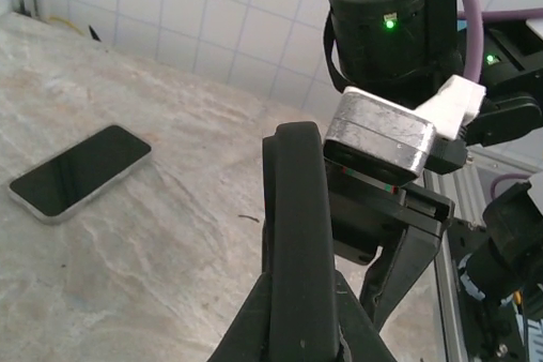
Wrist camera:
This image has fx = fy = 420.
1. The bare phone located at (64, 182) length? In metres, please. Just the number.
0.146
